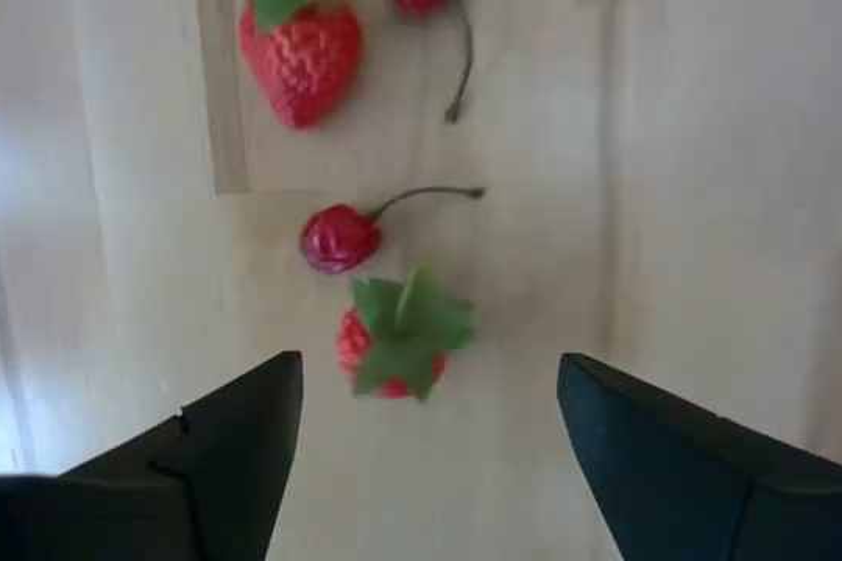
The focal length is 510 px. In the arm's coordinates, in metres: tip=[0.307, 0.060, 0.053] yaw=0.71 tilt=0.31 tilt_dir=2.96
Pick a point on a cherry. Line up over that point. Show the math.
Cherry: at (340, 239)
Spot straight below the gripper: (448, 337)
Offset right in the image ≈ -0.033 m
Offset up in the image ≈ 0.029 m
Image right, in the arm's axes = (cos(yaw), sin(yaw)) = (cos(0.71), sin(0.71)) = (0.758, 0.652)
Image up, in the arm's axes = (-sin(yaw), cos(yaw)) = (-0.652, 0.758)
Move = offset right × image right + offset up × image up = -0.033 × (0.758, 0.652) + 0.029 × (-0.652, 0.758) = (-0.044, 0.000) m
Goal = tip + move = (0.307, 0.060) + (-0.044, 0.000) = (0.263, 0.060) m
Distance to move = √((-0.044)² + 0.000²) = 0.044 m
Lined up already (within 0.02 m)? 0.044 ≥ 0.02, so no
